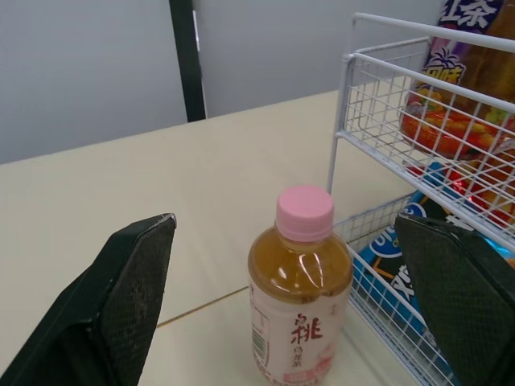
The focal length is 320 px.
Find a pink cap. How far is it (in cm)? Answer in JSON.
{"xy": [304, 215], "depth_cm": 15.6}
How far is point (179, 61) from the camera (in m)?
0.655
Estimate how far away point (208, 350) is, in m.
0.261
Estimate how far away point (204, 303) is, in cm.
29.6
